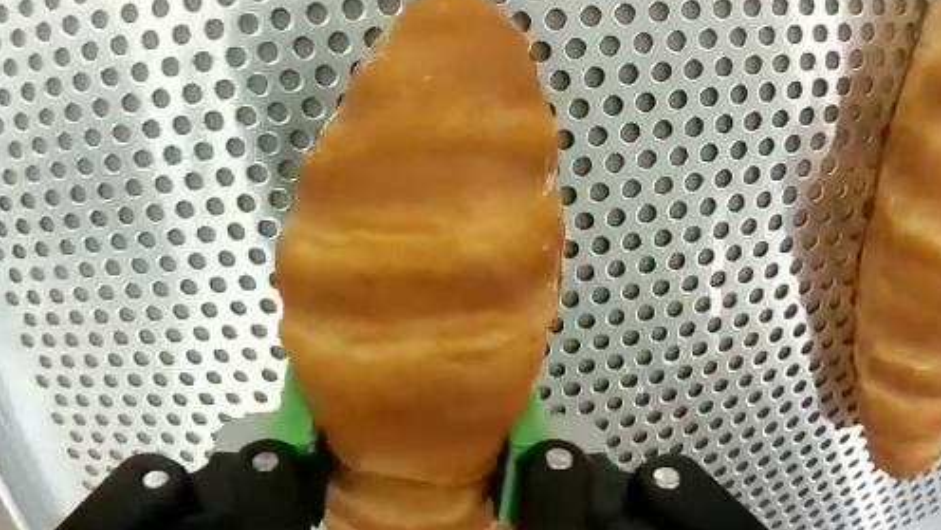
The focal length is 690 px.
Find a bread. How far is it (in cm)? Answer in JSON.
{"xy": [420, 244], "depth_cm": 11.2}
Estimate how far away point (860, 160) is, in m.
0.158
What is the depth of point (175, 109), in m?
0.155
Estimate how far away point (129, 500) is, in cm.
8.7
